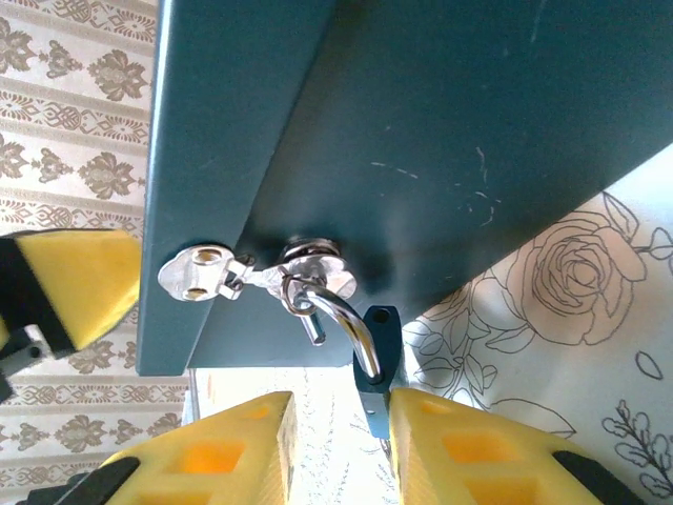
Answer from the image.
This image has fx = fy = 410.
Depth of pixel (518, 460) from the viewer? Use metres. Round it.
0.06 m
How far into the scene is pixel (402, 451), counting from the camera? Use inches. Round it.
3 in
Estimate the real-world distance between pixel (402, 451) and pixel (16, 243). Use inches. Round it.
7 in
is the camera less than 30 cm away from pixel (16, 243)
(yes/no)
yes
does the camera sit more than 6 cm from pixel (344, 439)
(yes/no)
yes
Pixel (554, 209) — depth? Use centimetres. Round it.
8 cm
